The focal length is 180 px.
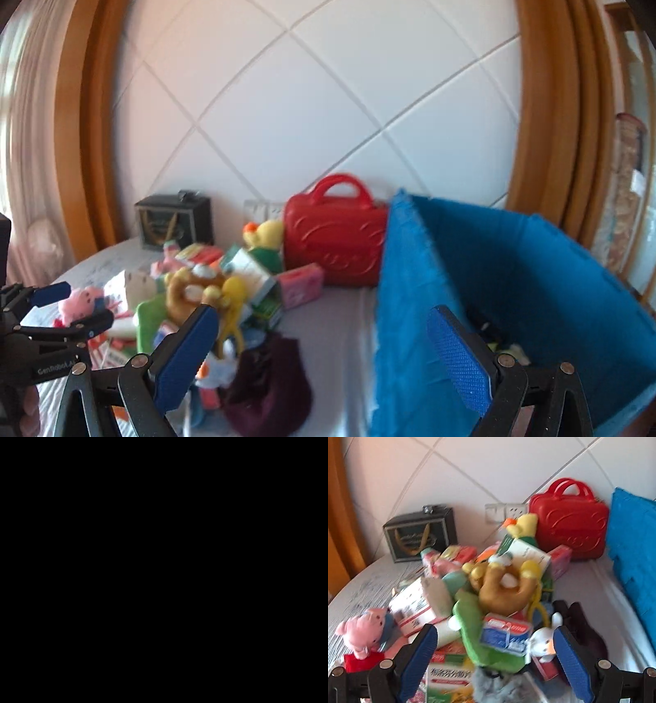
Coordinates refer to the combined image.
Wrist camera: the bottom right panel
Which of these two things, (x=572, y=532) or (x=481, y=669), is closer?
(x=481, y=669)

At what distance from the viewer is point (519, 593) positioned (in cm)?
32.5

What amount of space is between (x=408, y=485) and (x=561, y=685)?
82.0 cm

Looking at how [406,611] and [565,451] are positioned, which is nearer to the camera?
[406,611]

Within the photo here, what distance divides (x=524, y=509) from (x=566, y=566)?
0.279 metres

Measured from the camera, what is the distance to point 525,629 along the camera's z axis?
0.286 metres

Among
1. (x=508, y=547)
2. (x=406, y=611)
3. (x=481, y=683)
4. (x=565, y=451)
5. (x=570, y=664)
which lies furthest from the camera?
(x=565, y=451)

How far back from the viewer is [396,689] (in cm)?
5.8

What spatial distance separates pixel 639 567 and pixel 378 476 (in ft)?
3.170

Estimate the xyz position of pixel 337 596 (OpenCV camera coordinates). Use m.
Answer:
(-0.637, 0.099, 0.548)

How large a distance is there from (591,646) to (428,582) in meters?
0.346

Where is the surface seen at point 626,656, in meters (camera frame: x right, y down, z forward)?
(0.308, 0.194, 0.299)

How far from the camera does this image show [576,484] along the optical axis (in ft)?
1.746

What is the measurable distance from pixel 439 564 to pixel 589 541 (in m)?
0.495

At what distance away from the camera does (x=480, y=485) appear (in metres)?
0.641

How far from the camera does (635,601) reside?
355mm

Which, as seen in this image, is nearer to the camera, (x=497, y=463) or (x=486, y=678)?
(x=486, y=678)

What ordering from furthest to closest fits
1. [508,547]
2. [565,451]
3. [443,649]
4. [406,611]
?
[565,451] → [508,547] → [406,611] → [443,649]

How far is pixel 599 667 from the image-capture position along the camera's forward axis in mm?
66

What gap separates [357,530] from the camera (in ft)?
2.223

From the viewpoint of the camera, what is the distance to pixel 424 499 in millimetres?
672

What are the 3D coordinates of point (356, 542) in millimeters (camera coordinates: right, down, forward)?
(-624, -134, 674)

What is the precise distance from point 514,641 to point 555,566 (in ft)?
0.948
